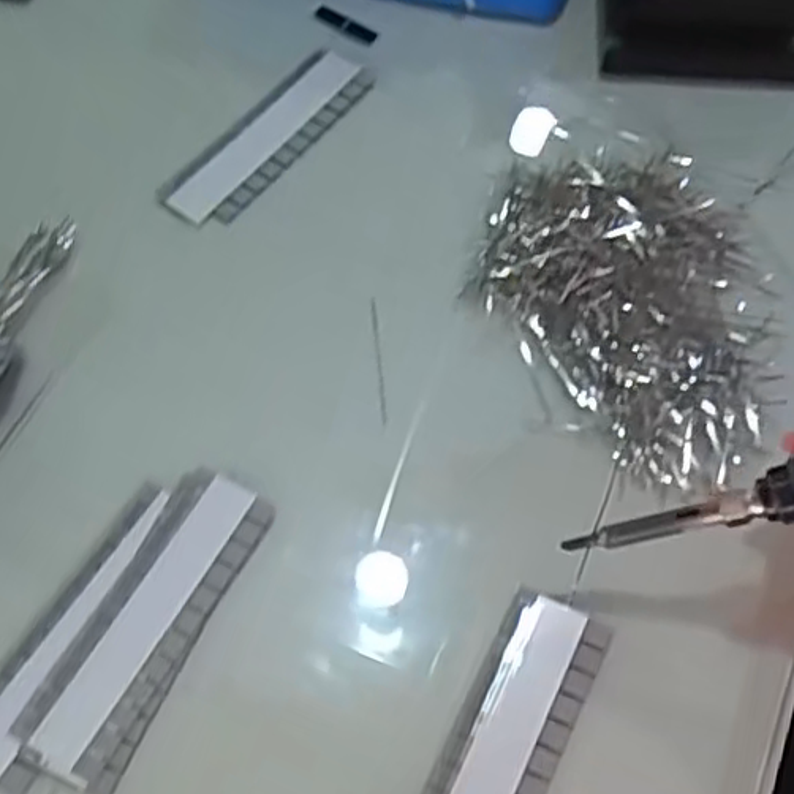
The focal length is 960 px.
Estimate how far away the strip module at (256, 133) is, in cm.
48.2
